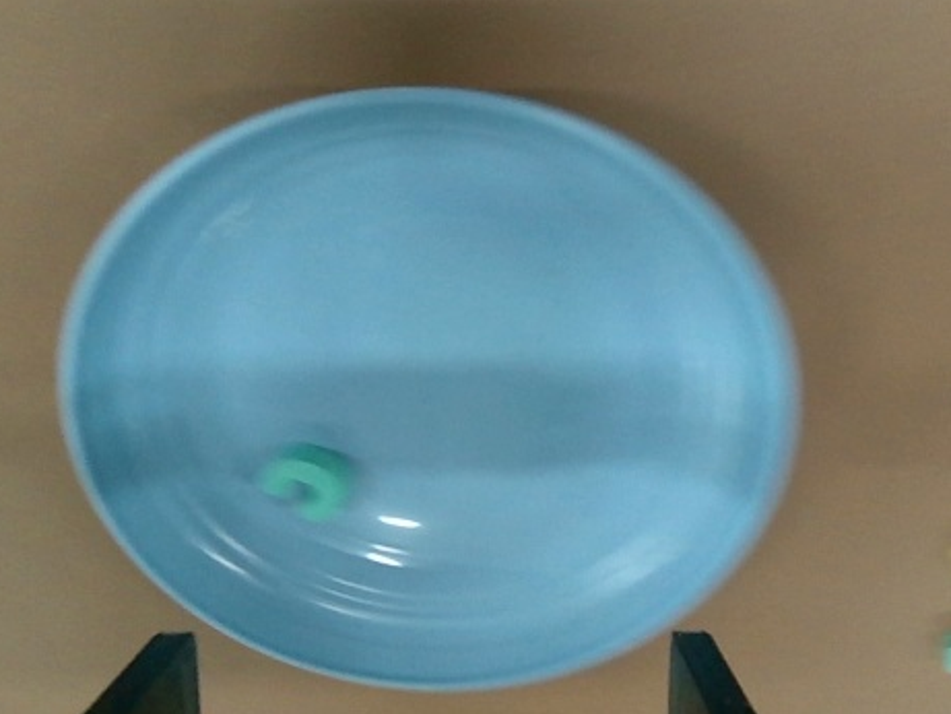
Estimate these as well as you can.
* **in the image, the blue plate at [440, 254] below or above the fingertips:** above
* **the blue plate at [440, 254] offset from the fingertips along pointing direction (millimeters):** 60
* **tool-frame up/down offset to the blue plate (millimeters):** up: 82
